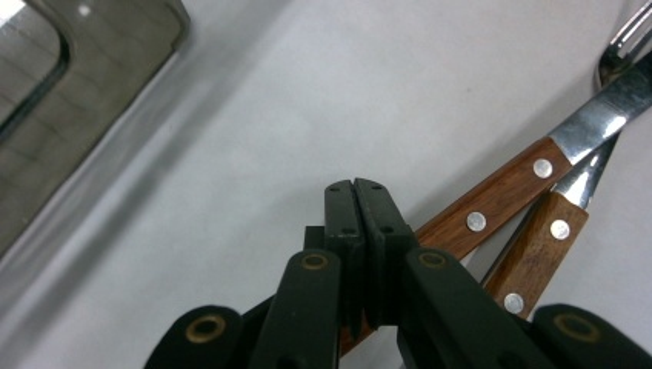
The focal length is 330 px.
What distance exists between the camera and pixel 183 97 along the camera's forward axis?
115mm

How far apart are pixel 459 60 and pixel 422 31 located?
1.8 centimetres

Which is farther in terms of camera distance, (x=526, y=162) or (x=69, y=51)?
(x=526, y=162)

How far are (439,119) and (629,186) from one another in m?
0.072

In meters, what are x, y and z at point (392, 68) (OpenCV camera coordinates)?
(0.024, -0.042, 0.121)

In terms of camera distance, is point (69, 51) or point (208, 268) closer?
point (69, 51)

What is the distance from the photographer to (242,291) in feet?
0.349

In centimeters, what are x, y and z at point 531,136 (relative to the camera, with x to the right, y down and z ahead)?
(7.4, -1.8, 12.0)

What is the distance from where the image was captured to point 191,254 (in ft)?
0.352

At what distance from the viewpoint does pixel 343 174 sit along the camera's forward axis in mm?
114

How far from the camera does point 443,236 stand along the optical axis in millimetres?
93

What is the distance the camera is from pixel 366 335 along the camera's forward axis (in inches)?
3.60

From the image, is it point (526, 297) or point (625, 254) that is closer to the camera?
point (526, 297)

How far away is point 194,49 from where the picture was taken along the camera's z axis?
118 mm

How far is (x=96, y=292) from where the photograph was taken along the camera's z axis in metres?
0.104

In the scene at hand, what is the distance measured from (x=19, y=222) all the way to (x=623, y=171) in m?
0.199

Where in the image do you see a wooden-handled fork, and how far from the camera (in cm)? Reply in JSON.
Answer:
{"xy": [492, 211], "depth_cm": 10.3}
